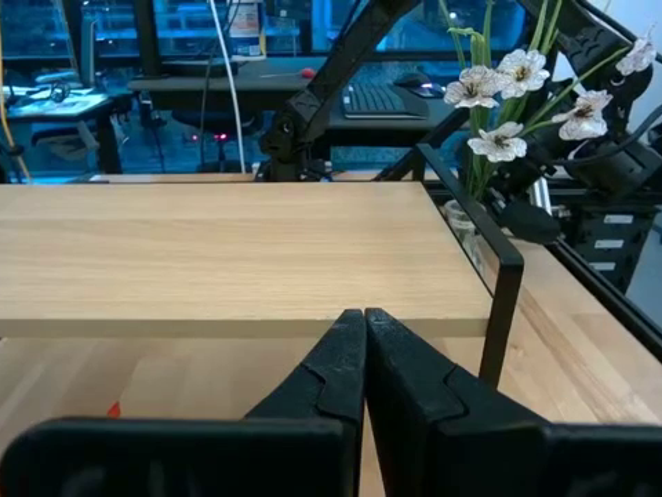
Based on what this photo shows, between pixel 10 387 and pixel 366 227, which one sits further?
pixel 10 387

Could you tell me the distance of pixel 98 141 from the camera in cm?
213.7

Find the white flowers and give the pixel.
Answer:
(523, 76)

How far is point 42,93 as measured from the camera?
2.049 m

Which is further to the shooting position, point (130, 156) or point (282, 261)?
point (130, 156)

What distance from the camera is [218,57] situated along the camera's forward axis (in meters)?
1.065

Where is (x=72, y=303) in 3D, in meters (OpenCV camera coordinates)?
(-0.134, 0.028, 0.223)

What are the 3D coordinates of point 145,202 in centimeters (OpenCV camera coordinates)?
(-14.7, -3.6, 34.5)

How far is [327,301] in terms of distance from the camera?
230 millimetres

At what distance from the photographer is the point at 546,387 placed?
0.385 meters

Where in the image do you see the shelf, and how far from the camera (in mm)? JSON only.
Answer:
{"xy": [181, 256], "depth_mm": 271}

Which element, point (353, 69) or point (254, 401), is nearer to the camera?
point (254, 401)

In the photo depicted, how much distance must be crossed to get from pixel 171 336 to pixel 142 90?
0.975 m

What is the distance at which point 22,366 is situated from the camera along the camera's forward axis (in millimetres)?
389

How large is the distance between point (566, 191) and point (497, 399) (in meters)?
0.782

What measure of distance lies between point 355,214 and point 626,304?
350 millimetres

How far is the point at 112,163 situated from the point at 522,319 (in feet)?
7.292

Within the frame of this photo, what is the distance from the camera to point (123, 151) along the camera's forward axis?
2237 millimetres

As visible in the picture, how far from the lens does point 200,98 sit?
3.305ft
